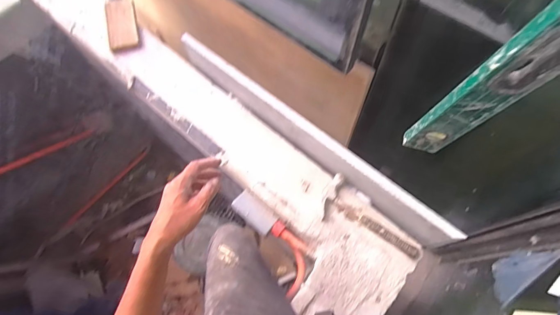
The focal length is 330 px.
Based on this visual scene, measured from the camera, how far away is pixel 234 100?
886mm

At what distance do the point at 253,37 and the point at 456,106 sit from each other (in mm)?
729

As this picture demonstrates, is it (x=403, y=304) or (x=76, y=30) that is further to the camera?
(x=403, y=304)

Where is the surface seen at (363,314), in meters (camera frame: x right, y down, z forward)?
(0.168, 0.318, 0.660)

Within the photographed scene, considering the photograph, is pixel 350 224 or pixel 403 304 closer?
pixel 350 224

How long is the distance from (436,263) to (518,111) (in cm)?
69.5

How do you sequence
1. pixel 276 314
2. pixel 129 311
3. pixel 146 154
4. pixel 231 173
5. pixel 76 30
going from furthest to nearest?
pixel 146 154
pixel 76 30
pixel 231 173
pixel 276 314
pixel 129 311

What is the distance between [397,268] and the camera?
2.265 ft

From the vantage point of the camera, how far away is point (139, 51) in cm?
93.9

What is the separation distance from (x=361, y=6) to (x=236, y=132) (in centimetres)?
44.5

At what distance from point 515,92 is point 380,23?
415 mm

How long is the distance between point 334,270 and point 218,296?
244 millimetres

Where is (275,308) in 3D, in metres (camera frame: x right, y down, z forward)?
(-0.009, 0.291, 0.630)

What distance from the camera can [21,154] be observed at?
55.38 inches

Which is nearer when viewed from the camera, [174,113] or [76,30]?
[174,113]

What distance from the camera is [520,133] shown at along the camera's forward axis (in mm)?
1263

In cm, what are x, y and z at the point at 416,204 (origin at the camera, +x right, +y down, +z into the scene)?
(26.4, 9.2, 63.2)

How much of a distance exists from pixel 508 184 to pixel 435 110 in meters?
1.11

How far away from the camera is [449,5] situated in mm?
949

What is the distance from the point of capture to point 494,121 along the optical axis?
1.31 metres

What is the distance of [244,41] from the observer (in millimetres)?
1060

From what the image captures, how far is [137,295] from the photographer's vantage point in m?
0.44

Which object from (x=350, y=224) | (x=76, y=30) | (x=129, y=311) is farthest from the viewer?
(x=76, y=30)
